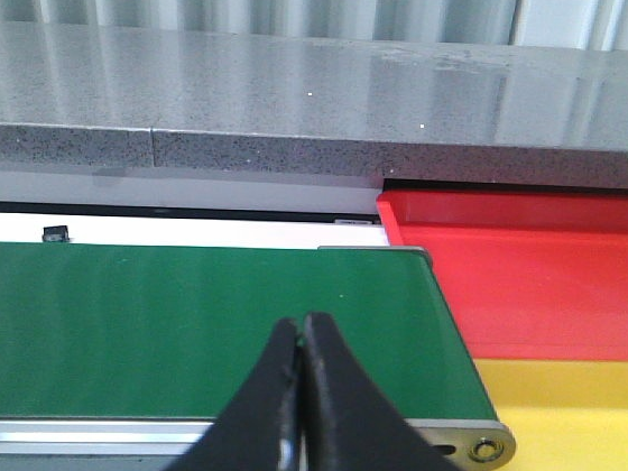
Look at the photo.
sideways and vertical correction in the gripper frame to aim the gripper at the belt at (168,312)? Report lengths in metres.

To line the gripper up with the belt at (168,312) in its own frame, it should move 0.078 metres to the left and 0.094 metres down.

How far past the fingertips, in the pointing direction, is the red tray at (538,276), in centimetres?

Estimated 33.9 centimetres.

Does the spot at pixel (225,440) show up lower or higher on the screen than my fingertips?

In the image, the spot at pixel (225,440) appears lower than the fingertips.

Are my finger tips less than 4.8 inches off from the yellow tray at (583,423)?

No

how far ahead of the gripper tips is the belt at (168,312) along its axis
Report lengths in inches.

I'd say 6.8 inches.

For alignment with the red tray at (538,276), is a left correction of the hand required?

No

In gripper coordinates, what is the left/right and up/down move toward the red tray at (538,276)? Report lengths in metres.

The in-plane displacement from the gripper axis to the red tray at (538,276) amounts to 0.204 metres to the right and 0.156 metres down.

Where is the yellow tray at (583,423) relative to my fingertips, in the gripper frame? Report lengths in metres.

The gripper should go 0.167 metres to the right, 0.169 metres down and 0.173 metres forward.

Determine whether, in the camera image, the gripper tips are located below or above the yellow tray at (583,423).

The gripper tips appear above the yellow tray at (583,423) in the camera image.

